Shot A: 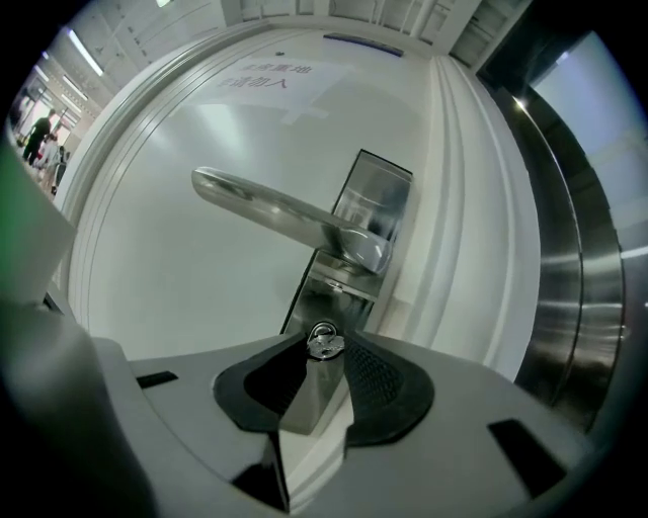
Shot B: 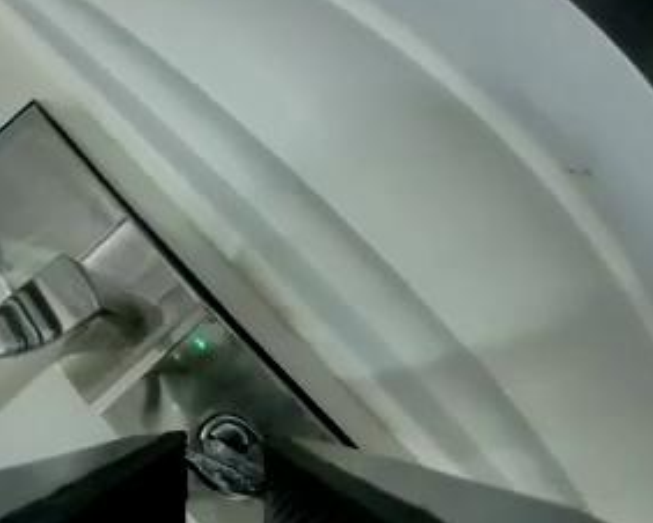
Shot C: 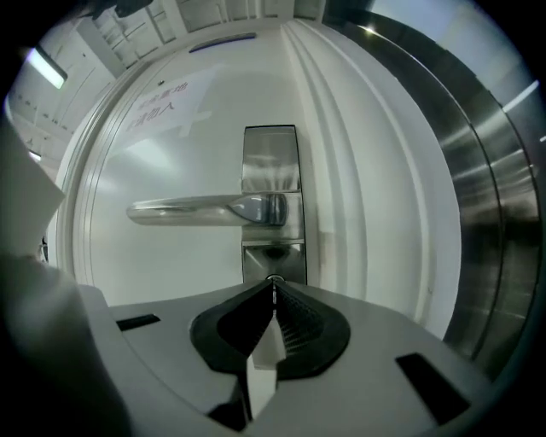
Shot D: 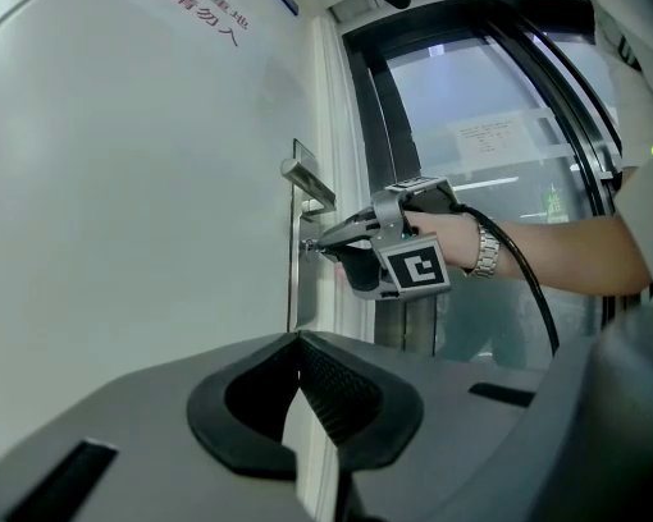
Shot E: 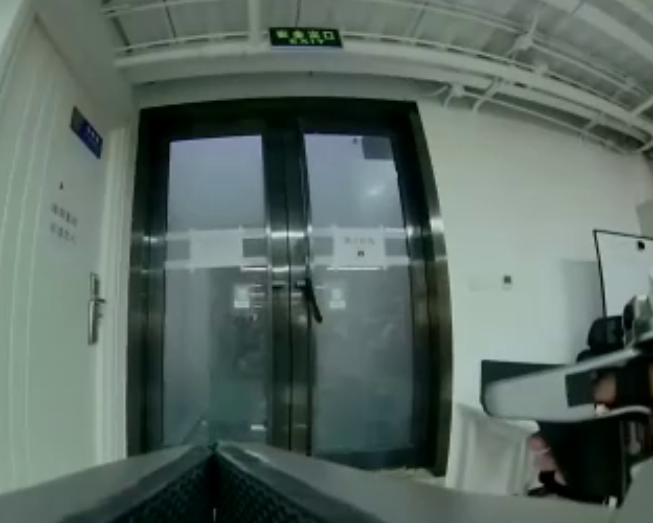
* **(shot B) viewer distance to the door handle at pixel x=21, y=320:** 67 mm
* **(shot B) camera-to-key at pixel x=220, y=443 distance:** 124 mm
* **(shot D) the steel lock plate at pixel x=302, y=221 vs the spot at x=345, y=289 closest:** The steel lock plate at pixel x=302, y=221
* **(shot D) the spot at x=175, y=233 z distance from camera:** 140 mm
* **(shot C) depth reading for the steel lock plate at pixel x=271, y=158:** 146 mm
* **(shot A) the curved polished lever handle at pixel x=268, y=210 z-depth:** 79 mm
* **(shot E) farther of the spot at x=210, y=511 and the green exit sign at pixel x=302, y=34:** The green exit sign at pixel x=302, y=34
